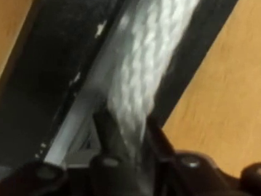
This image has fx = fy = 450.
[INFO] viewer distance to the spot at pixel (200, 83) (centimetres): 25.8
[INFO] camera range to the spot at pixel (117, 10) (centimetres): 15.9
[INFO] estimated depth of the spot at pixel (16, 174) (centimetres): 11.7
[INFO] camera-nearest of the spot at pixel (111, 74) and the spot at pixel (255, 116): spot at pixel (111, 74)
[INFO] the spot at pixel (194, 177) depth (centimetres): 12.5
[INFO] the spot at pixel (75, 47) depth from viewpoint (centimetres): 16.1
[INFO] the spot at pixel (255, 116)–the spot at pixel (194, 177) distance (centimetres): 16.5
